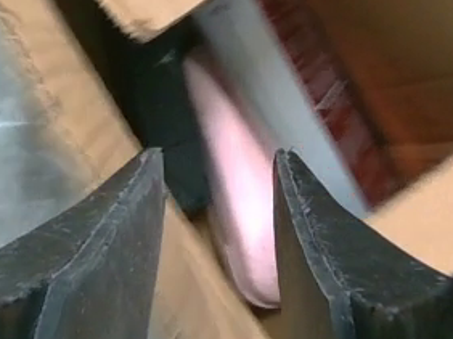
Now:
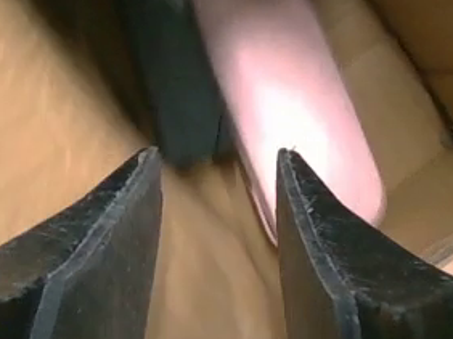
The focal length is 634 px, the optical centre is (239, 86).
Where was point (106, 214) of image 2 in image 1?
on the gripper
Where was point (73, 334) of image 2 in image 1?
on the gripper
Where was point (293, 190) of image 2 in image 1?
on the gripper
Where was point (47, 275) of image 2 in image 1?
on the gripper
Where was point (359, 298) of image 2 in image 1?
on the gripper
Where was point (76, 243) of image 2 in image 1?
on the gripper
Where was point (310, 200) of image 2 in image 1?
on the gripper
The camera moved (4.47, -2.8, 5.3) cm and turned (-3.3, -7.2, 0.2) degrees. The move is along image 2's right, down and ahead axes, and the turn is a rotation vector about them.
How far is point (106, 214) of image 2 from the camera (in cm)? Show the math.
In image 1: it moves with the camera, so can't triangulate
Depth ≈ 10.2 cm
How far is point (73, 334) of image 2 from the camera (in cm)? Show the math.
In image 1: it moves with the camera, so can't triangulate
Depth ≈ 7.9 cm
